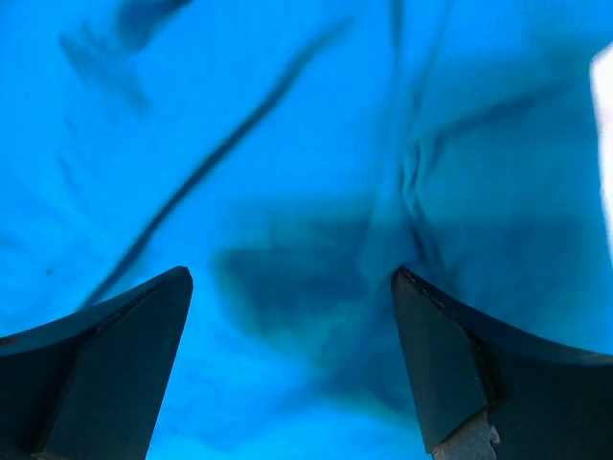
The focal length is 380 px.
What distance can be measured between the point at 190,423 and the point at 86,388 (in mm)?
167

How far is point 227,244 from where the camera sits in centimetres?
17.2

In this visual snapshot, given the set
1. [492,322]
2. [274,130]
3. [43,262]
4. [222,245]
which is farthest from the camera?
[43,262]

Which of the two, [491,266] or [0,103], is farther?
[0,103]

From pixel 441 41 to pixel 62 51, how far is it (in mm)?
158

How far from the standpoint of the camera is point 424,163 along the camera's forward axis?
5.13 inches

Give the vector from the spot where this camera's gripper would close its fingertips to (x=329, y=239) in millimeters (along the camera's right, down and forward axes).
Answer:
(16, -15, 3)

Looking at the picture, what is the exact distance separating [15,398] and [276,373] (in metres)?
0.141

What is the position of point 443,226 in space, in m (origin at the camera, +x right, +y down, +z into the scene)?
(0.050, -0.003, 0.136)

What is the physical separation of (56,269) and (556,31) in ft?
0.828

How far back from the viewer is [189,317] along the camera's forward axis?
0.643 ft

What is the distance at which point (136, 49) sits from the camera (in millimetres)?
151

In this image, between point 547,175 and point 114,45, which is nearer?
point 547,175

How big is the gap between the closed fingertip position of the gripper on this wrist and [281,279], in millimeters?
20

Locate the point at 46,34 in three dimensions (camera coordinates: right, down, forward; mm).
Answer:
(-114, -89, 163)

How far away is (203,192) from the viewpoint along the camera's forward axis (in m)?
0.165

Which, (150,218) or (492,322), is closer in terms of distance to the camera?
(492,322)

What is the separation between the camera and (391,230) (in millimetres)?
143

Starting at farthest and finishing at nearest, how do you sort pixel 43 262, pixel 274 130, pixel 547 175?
pixel 43 262, pixel 274 130, pixel 547 175

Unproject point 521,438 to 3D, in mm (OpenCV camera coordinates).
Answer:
(38, 36, 66)

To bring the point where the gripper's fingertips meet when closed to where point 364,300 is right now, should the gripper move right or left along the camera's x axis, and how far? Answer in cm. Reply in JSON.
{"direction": "right", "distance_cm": 3.1}

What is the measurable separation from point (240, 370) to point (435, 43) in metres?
0.171

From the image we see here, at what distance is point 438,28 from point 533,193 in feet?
0.199

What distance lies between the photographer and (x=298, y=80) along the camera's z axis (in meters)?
0.134

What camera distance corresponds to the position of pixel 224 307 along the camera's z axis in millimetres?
186

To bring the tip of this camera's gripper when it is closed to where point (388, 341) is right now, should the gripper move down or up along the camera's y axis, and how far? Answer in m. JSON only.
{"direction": "down", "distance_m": 0.029}

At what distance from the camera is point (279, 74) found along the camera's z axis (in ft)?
0.445
